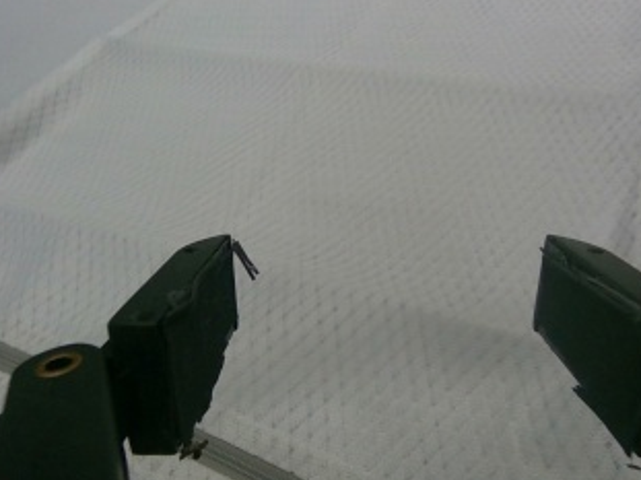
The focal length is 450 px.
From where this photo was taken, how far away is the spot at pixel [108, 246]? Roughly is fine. 24 centimetres
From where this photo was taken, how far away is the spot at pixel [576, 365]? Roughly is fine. 8 centimetres
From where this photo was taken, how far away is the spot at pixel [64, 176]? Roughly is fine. 28 centimetres
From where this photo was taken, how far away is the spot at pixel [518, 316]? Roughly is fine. 18 centimetres
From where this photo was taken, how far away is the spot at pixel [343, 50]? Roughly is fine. 31 centimetres
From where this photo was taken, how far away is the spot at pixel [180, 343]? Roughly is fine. 7 centimetres
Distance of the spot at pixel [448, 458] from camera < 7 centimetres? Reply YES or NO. NO
